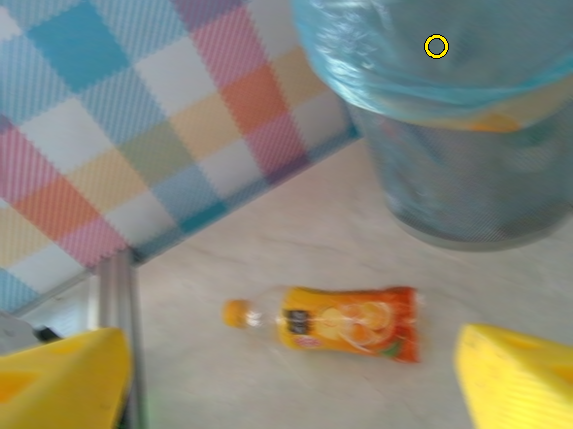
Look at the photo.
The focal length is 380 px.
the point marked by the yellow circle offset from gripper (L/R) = right 10 cm
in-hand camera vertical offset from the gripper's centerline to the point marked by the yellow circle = up 5 cm
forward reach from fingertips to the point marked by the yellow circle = 20 cm
